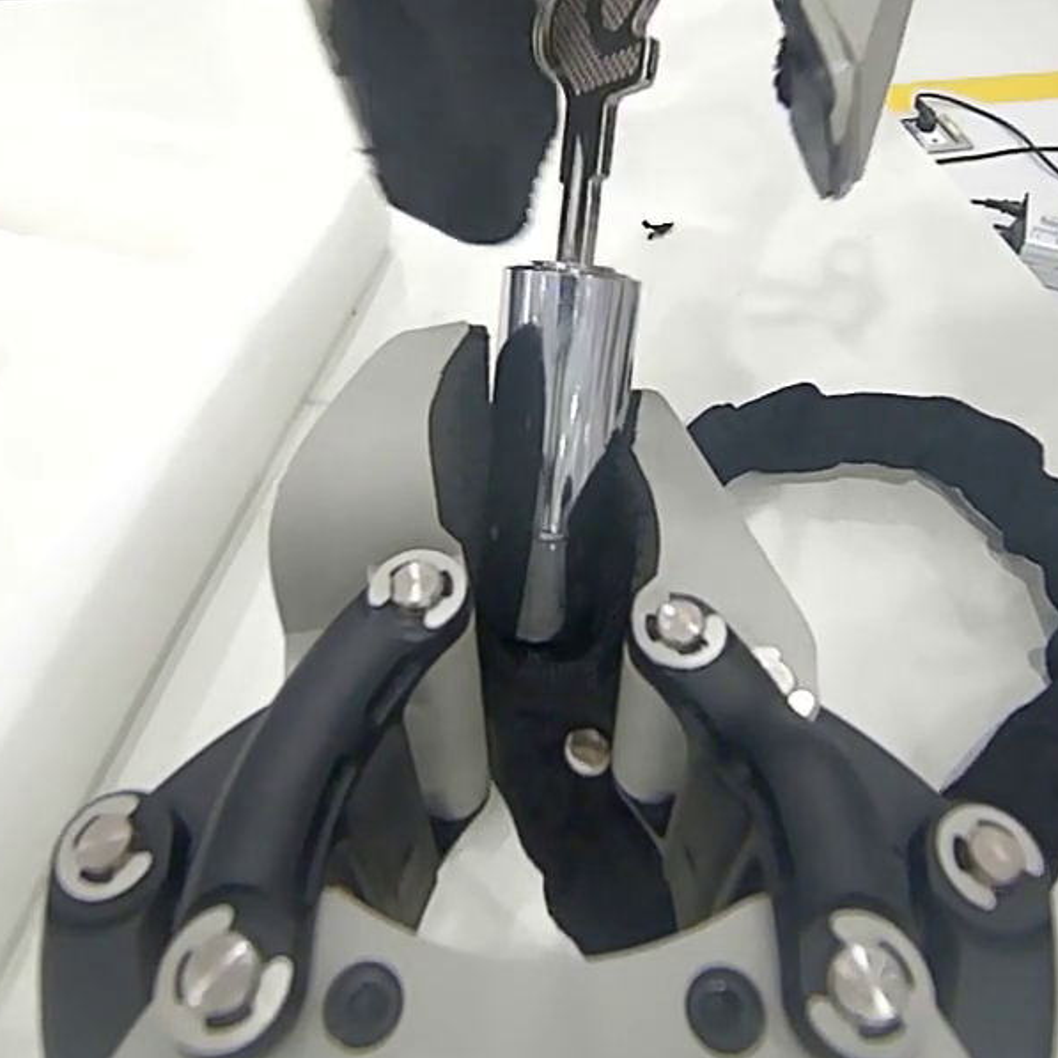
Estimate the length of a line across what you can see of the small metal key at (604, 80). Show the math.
Actual size ≈ 1.4 cm
Edge pixels: (548, 75), (648, 84)
Size in the image = √((648 − 548)² + (84 − 75)²) = 100 px
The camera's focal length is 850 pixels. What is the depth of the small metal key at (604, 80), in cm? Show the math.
Distance from the camera = focal length × actual size ÷ size in the image = 850 × 1.4 ÷ 100 = 11.9 cm
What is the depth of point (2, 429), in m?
0.228
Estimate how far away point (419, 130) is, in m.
0.116
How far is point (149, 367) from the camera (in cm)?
24.4
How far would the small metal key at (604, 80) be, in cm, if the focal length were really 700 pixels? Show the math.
Distance from the camera = focal length × actual size ÷ size in the image = 700 × 1.4 ÷ 100 = 9.8 cm
